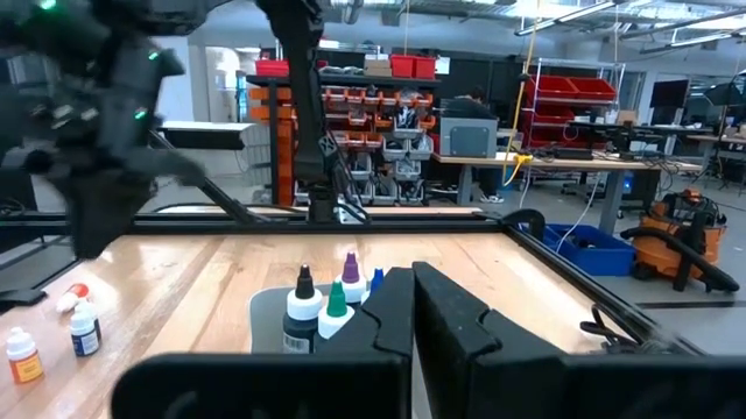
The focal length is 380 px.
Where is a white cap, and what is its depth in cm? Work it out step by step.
Pixel: (19, 345)
Opposite edges: (20, 328), (20, 359)
Apparent size = 359 - 328 = 31 px
True size ~ 2.6 cm
Distance from the camera = focal length * true size / apparent size = 380 * 2.6 / 31 = 31.9 cm
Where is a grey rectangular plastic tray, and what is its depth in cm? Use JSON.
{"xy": [268, 300], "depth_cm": 33.1}
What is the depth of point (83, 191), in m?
0.304
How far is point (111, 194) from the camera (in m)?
0.317
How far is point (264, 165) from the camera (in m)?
2.686
